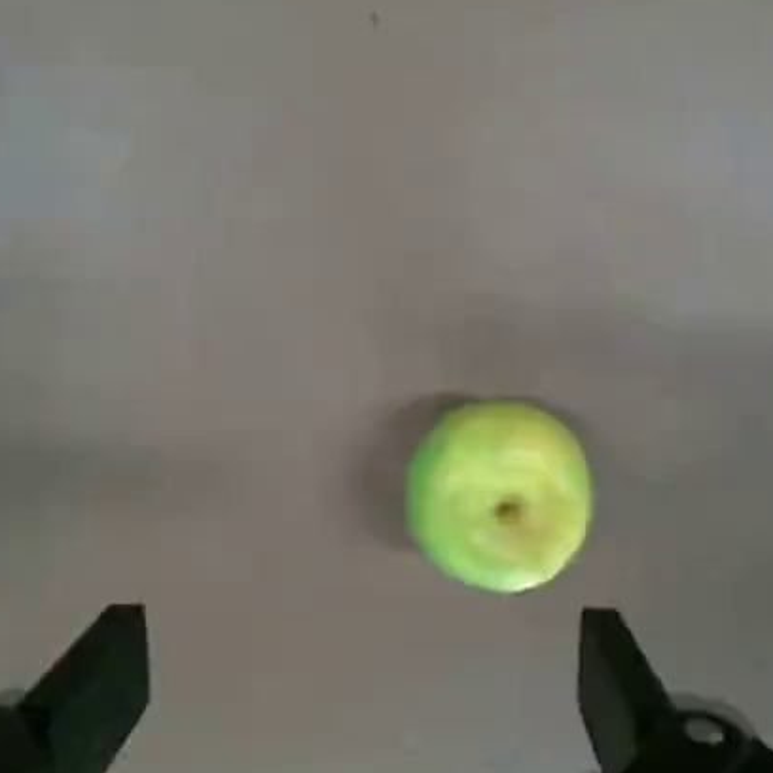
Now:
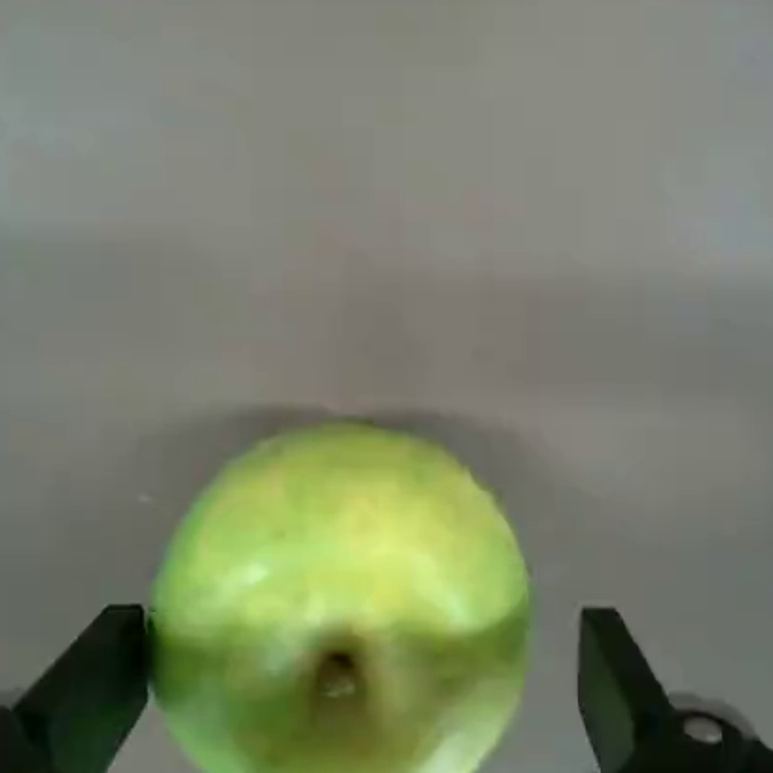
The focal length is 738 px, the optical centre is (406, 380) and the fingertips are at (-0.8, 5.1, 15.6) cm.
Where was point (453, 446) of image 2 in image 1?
[553, 412]
